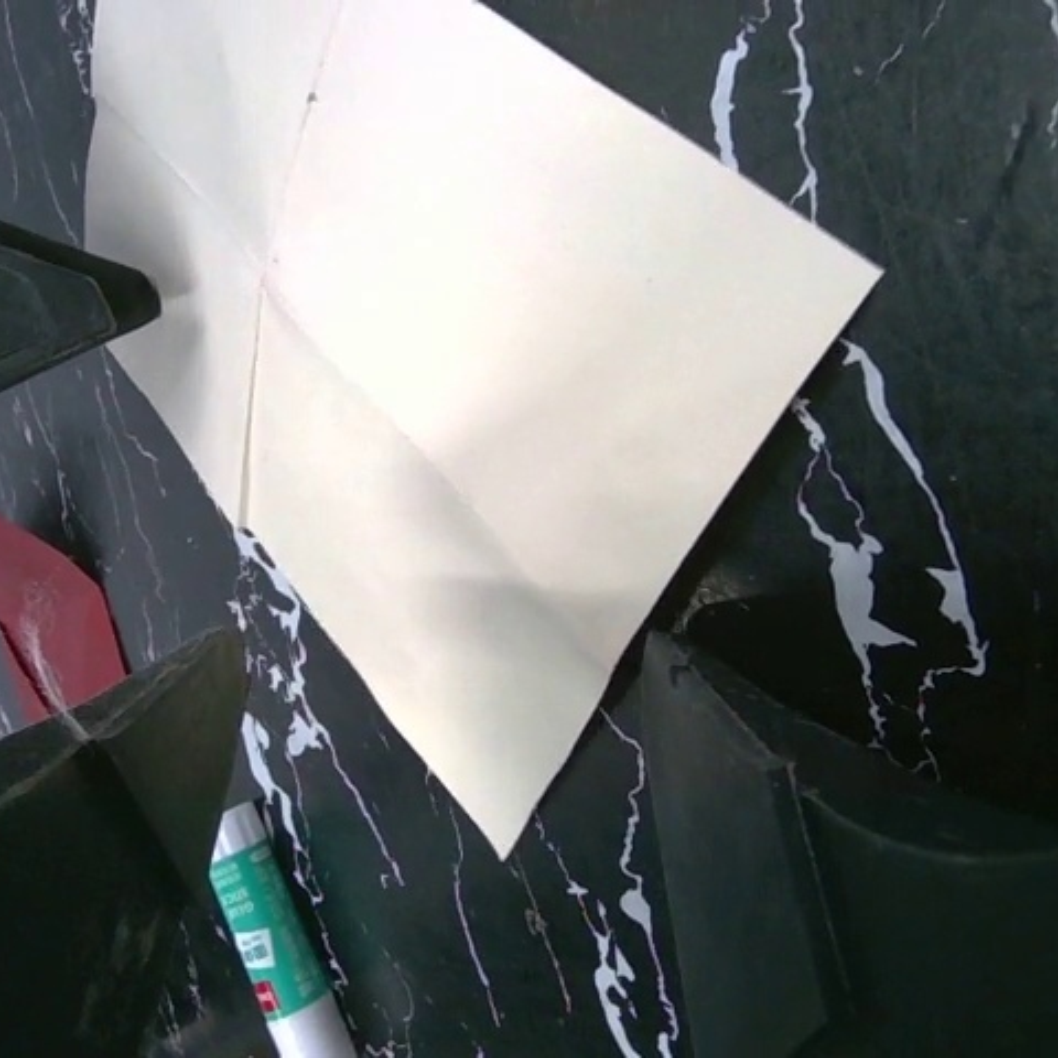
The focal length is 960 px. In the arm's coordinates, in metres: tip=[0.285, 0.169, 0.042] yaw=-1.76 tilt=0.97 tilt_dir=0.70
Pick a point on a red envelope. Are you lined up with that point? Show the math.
Red envelope: pixel (47, 605)
Going straight down, the gripper lands at: (564, 604)
Offset right in the image ≈ -0.275 m
Offset up in the image ≈ -0.081 m
Image right, in the arm's axes = (cos(yaw), sin(yaw)) = (cos(-1.76), sin(-1.76)) = (-0.188, -0.982)
Image up, in the arm's axes = (-sin(yaw), cos(yaw)) = (0.982, -0.188)
Move = offset right * image right + offset up * image up = -0.275 * (-0.188, -0.982) + (-0.081) * (0.982, -0.188) = (-0.028, 0.285) m
New position = tip + move = (0.285, 0.169) + (-0.028, 0.285) = (0.257, 0.454) m
Length of the move = sqrt((-0.028)^2 + 0.285^2) = 0.286 m
Lined up (within 0.02 m)? 0.286 >= 0.02, so no
